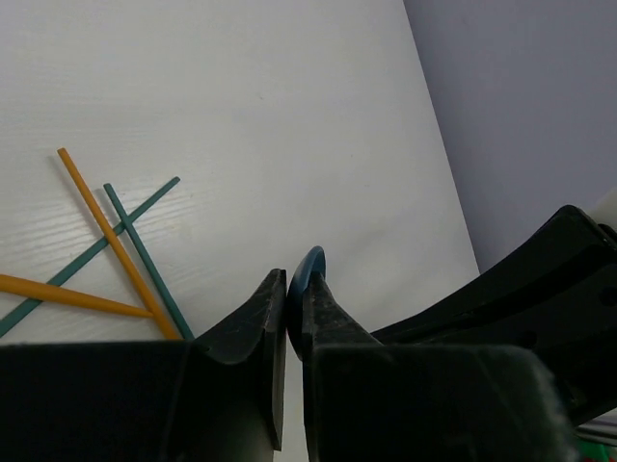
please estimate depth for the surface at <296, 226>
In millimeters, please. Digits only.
359
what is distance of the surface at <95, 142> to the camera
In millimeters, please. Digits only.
238
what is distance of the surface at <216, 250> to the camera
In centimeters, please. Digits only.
29.0
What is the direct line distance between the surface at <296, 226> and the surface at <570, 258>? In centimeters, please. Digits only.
24.2
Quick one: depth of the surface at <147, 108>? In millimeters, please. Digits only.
267
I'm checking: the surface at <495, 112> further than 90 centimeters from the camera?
No.
